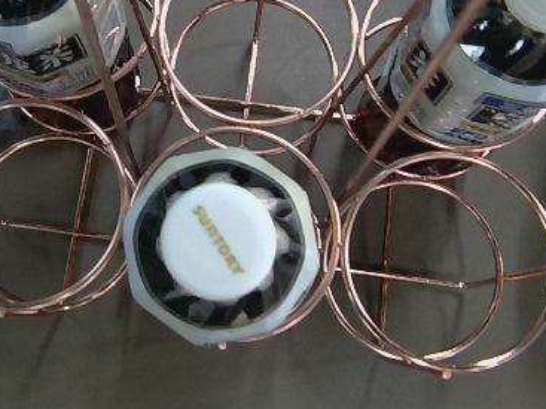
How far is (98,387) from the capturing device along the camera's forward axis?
373 mm

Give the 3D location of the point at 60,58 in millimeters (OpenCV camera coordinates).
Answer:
(-80, -55, 251)

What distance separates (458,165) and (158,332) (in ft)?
0.598

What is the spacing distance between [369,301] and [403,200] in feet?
0.201

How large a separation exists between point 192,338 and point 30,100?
0.133 meters

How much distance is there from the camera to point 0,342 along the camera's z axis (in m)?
0.372

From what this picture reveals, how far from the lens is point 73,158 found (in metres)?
0.392

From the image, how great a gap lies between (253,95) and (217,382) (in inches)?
6.50

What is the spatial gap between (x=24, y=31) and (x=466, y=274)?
0.278 metres

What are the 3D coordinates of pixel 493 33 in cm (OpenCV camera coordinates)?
(7.0, -5.5, 22.5)

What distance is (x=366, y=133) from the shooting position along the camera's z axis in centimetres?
35.6

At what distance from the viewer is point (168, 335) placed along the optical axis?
38.1 centimetres

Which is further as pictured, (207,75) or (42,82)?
(207,75)

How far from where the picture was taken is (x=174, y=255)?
17.4 cm

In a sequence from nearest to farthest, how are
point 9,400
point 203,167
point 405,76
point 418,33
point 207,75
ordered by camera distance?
point 203,167 < point 418,33 < point 405,76 < point 9,400 < point 207,75

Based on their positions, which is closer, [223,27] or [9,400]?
[9,400]

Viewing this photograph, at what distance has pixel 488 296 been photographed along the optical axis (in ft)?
1.313

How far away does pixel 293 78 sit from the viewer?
41.2 cm

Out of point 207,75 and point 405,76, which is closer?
point 405,76

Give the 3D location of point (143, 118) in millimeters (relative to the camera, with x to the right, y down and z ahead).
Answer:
(-76, -51, 400)

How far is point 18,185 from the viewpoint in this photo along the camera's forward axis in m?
0.386

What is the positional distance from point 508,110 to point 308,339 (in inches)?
7.39

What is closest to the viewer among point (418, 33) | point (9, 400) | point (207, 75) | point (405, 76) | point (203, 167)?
point (203, 167)
